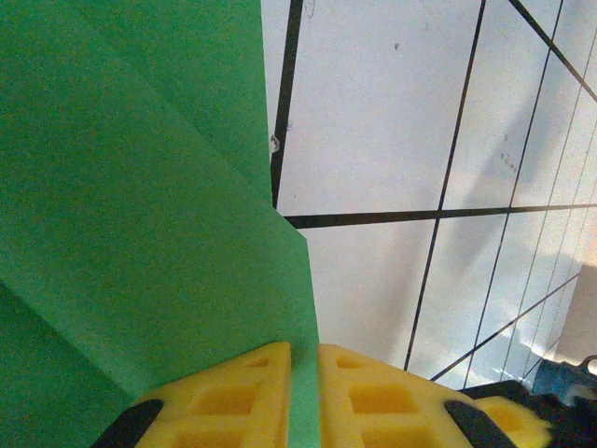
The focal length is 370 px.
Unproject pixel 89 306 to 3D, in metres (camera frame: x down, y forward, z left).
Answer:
(0.013, 0.060, 0.034)

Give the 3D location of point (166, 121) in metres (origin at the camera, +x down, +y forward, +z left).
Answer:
(-0.018, 0.064, 0.023)

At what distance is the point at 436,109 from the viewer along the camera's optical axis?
14.4 cm

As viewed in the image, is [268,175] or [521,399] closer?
[268,175]

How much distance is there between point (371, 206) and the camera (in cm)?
13.1

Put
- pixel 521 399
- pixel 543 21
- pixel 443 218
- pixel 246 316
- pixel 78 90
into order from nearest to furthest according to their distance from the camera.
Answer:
pixel 78 90 < pixel 246 316 < pixel 521 399 < pixel 443 218 < pixel 543 21

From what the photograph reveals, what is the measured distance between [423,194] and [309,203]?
68mm

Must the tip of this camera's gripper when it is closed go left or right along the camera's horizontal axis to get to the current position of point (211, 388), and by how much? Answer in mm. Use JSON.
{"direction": "left", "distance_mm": 18}

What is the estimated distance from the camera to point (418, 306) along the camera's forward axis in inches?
6.97

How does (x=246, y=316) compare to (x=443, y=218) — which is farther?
(x=443, y=218)

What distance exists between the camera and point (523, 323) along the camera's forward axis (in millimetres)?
348

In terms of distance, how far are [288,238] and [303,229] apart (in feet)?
0.064

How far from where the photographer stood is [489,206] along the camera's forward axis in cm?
21.0

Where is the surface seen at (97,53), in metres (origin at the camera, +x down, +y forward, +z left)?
(-0.026, 0.056, 0.030)

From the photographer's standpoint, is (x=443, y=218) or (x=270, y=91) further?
(x=443, y=218)

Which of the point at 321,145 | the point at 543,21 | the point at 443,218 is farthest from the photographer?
the point at 543,21

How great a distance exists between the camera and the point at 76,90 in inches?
2.15

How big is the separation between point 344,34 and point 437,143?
0.230 feet

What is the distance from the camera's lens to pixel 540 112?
0.233 meters

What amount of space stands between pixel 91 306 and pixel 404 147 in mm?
113

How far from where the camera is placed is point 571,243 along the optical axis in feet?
1.387

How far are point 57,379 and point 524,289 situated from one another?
353mm

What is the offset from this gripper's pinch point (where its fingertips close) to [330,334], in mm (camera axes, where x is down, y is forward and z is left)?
(5, 39, -11)

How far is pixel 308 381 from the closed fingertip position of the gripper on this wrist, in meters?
0.012

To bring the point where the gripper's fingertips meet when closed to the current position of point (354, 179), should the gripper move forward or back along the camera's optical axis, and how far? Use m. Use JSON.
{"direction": "forward", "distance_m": 0.026}

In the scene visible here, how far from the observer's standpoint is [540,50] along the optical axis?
0.207 meters
